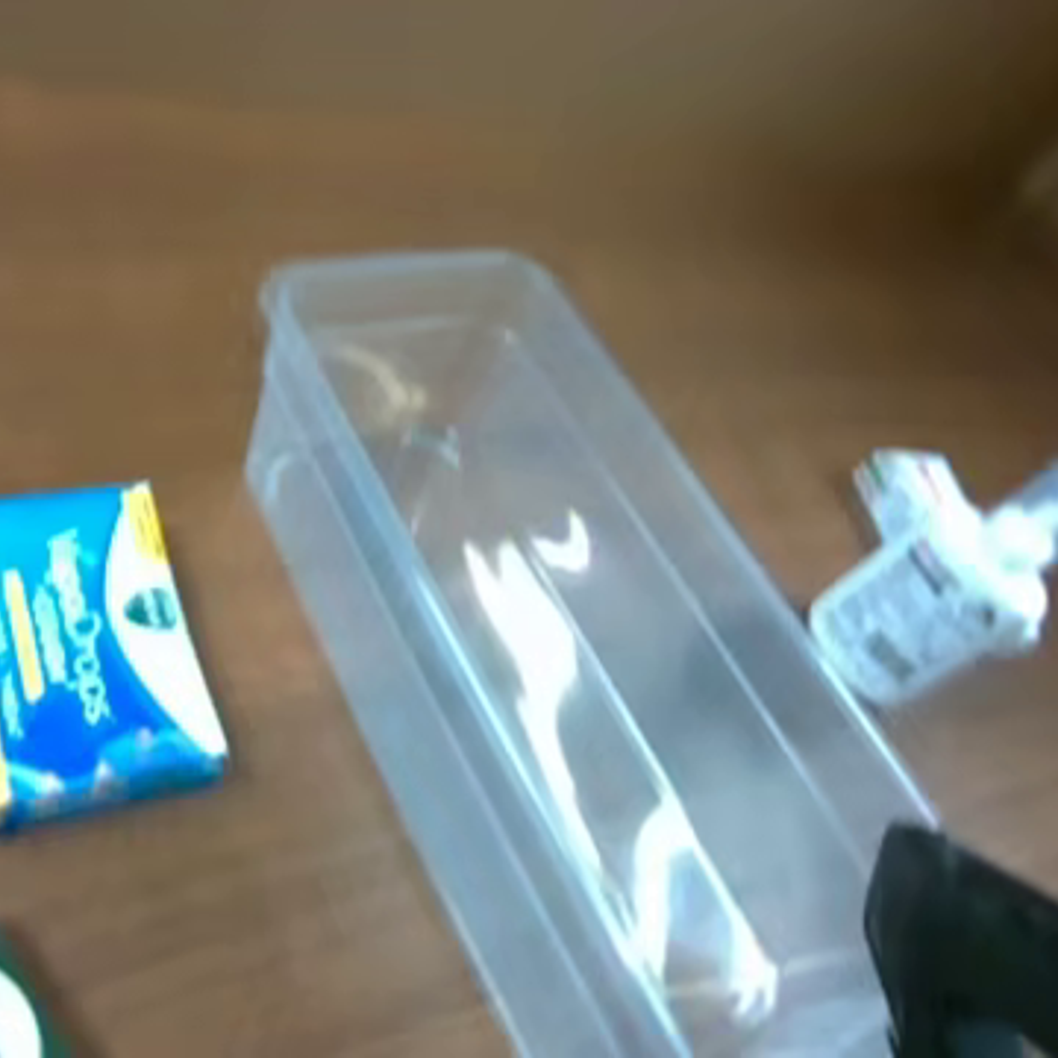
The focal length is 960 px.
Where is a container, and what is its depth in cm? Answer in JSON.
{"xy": [650, 783], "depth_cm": 39.4}
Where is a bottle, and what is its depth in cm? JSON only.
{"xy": [936, 606], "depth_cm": 41.3}
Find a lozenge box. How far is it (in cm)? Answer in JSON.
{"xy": [80, 709], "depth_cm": 30.6}
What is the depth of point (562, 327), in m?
0.40
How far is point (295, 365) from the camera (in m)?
0.33
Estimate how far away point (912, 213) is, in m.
0.82
